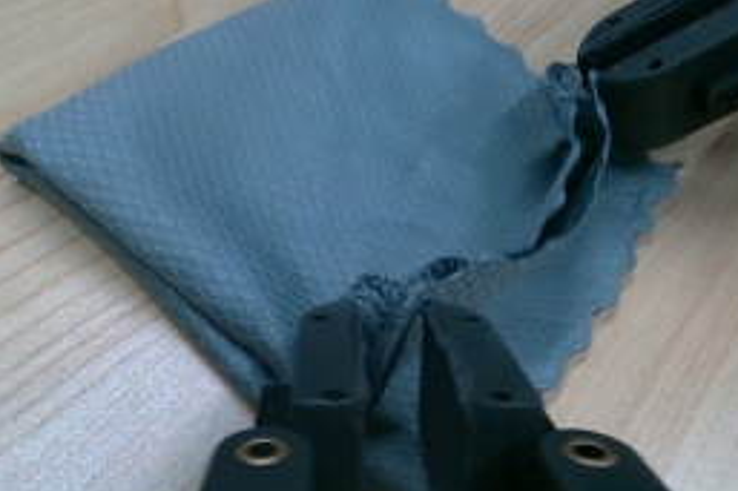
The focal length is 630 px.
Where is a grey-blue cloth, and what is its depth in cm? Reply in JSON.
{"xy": [334, 153], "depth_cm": 14.8}
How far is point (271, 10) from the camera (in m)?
0.163
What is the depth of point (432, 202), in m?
0.142
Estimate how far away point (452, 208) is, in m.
0.142
